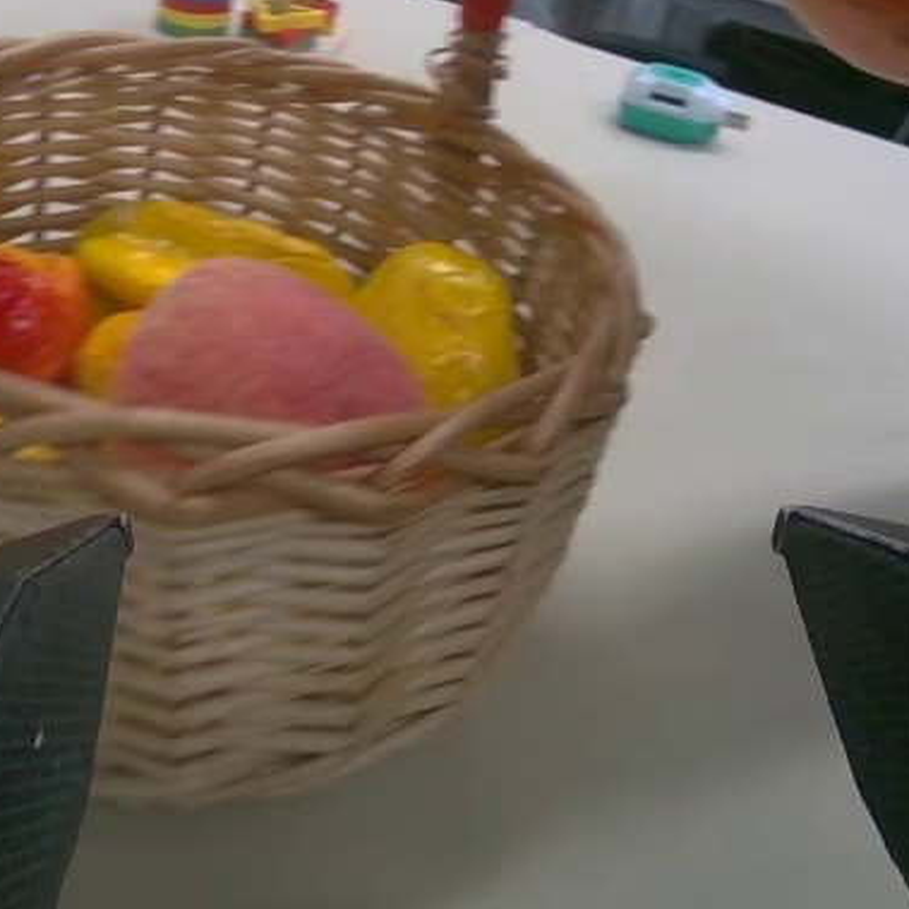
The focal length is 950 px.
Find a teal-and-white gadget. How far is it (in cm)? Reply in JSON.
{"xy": [677, 104], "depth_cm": 60.6}
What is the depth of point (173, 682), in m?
0.173
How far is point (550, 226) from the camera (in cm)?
25.7
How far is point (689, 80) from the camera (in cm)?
61.0
